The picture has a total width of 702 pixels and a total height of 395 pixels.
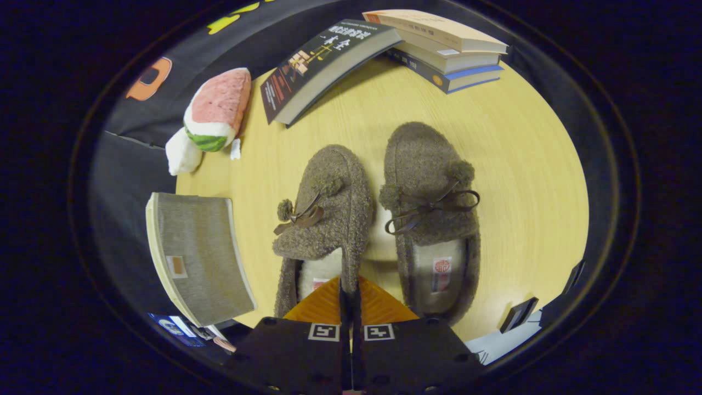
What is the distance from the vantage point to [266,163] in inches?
10.88

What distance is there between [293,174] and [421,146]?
18.8 cm

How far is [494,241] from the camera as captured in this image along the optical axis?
0.534 feet

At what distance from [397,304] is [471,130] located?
0.242 metres

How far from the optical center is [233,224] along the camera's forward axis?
288 millimetres

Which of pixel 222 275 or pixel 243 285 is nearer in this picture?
pixel 222 275

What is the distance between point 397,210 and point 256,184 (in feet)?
0.823

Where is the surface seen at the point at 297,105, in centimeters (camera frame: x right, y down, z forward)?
(-9.3, -17.4, 23.0)

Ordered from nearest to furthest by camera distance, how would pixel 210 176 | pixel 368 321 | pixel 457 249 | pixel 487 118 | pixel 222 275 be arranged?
pixel 368 321
pixel 457 249
pixel 487 118
pixel 222 275
pixel 210 176

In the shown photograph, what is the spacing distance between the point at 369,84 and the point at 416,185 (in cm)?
23.4

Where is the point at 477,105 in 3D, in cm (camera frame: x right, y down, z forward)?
(18.5, -16.7, 17.9)

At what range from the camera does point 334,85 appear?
260 mm

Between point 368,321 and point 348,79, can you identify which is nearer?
point 368,321

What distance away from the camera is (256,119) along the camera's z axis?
1.009ft

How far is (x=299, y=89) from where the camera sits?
0.202 metres

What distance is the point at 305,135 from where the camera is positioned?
259 millimetres

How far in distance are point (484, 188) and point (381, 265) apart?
0.170 meters

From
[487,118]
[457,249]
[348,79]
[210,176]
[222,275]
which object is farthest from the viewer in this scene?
[210,176]

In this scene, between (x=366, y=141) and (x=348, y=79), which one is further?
(x=348, y=79)

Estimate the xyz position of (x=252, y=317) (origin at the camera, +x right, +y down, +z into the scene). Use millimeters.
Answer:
(-249, 320, 270)

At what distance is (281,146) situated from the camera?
10.67 inches

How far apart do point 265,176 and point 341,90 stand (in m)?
0.218

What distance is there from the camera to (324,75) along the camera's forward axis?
0.627 ft
